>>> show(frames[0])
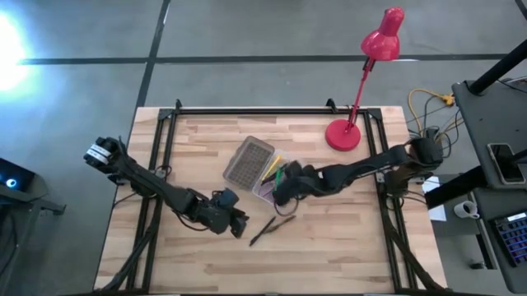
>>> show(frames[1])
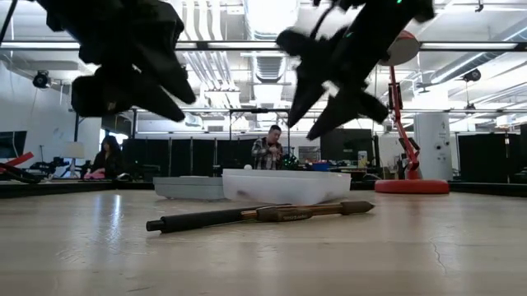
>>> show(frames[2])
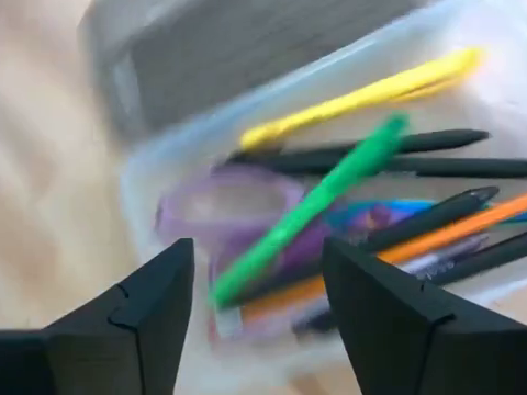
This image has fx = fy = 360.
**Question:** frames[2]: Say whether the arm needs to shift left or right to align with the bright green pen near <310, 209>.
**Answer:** Right

